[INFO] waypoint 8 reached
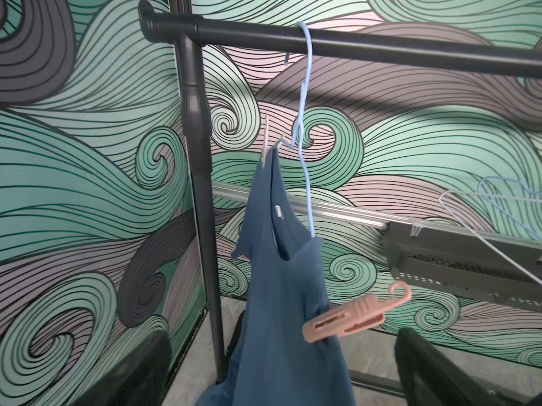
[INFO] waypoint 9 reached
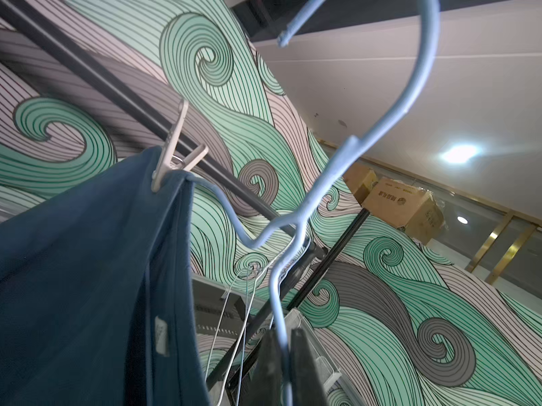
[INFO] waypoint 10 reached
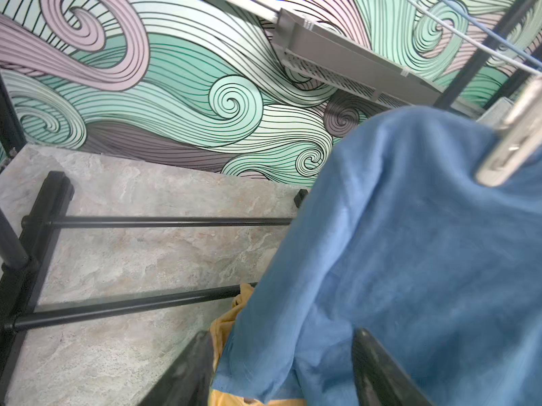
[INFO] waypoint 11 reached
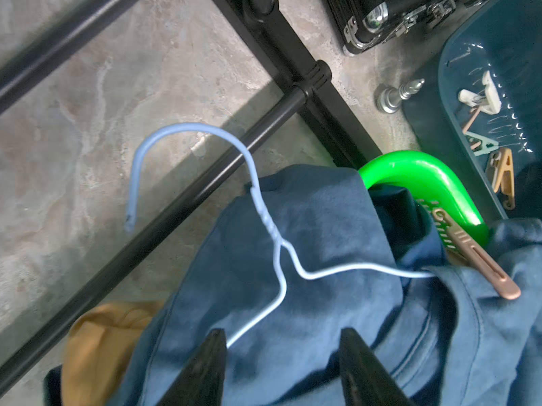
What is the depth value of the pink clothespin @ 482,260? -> about 16.6 cm
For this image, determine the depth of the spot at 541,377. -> about 16.0 cm
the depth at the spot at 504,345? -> about 13.7 cm
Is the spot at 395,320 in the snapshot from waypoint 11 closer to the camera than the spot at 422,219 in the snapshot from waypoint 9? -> yes
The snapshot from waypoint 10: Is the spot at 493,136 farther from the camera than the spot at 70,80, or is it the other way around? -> the spot at 70,80
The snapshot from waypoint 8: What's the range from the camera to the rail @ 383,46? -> about 19.3 cm
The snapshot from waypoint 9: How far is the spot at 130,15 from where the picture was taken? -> about 42.5 cm
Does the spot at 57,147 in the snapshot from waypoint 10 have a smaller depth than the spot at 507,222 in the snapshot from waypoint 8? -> no
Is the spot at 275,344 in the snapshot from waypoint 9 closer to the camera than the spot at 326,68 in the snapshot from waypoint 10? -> yes
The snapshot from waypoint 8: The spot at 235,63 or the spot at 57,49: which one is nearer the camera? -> the spot at 57,49
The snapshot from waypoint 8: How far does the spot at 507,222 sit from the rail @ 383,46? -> about 56.6 cm
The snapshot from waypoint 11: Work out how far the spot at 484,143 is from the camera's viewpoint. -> about 28.3 cm
